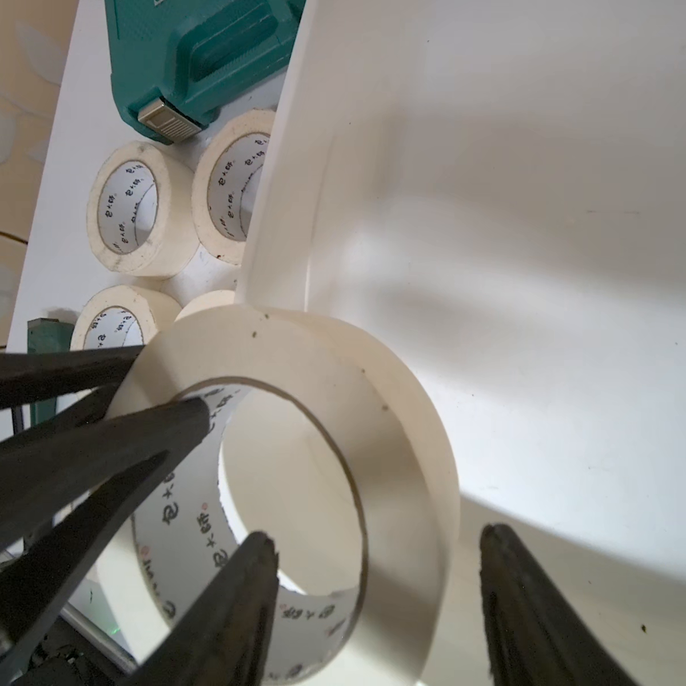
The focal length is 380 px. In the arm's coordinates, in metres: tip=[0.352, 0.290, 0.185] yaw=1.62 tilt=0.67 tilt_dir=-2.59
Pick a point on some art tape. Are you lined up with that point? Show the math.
Art tape: at (353, 634)
Spot straight below the gripper: (374, 551)
Error right in the image ≈ -0.006 m
Error up in the image ≈ -0.021 m
Image right, in the arm's axes = (cos(yaw), sin(yaw)) = (cos(1.62), sin(1.62)) = (-0.049, 0.999)
Image up, in the arm's axes = (-sin(yaw), cos(yaw)) = (-0.999, -0.049)
Move = error right * image right + error up * image up = -0.006 * (-0.049, 0.999) + (-0.021) * (-0.999, -0.049) = (0.021, -0.005) m
Goal = tip + move = (0.352, 0.290) + (0.021, -0.005) = (0.373, 0.285) m
Distance to move = sqrt(0.021^2 + (-0.005)^2) = 0.022 m
Lined up (within 0.02 m)? 0.022 >= 0.02, so no
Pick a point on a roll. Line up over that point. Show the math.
Roll: at (231, 163)
Spot straight below the gripper: (374, 551)
Error right in the image ≈ -0.175 m
Error up in the image ≈ 0.204 m
Image right, in the arm's axes = (cos(yaw), sin(yaw)) = (cos(1.62), sin(1.62)) = (-0.049, 0.999)
Image up, in the arm's axes = (-sin(yaw), cos(yaw)) = (-0.999, -0.049)
Move = error right * image right + error up * image up = -0.175 * (-0.049, 0.999) + 0.204 * (-0.999, -0.049) = (-0.195, -0.185) m
Goal = tip + move = (0.352, 0.290) + (-0.195, -0.185) = (0.157, 0.105) m
Distance to move = sqrt((-0.195)^2 + (-0.185)^2) = 0.269 m
Already lined up (within 0.02 m)? 0.269 >= 0.02, so no
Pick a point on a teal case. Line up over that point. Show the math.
Teal case: at (193, 51)
Spot straight below the gripper: (374, 551)
Error right in the image ≈ -0.202 m
Error up in the image ≈ 0.289 m
Image right, in the arm's axes = (cos(yaw), sin(yaw)) = (cos(1.62), sin(1.62)) = (-0.049, 0.999)
Image up, in the arm's axes = (-sin(yaw), cos(yaw)) = (-0.999, -0.049)
Move = error right * image right + error up * image up = -0.202 * (-0.049, 0.999) + 0.289 * (-0.999, -0.049) = (-0.279, -0.216) m
Goal = tip + move = (0.352, 0.290) + (-0.279, -0.216) = (0.073, 0.074) m
Distance to move = sqrt((-0.279)^2 + (-0.216)^2) = 0.353 m
Already lined up (within 0.02 m)? 0.353 >= 0.02, so no
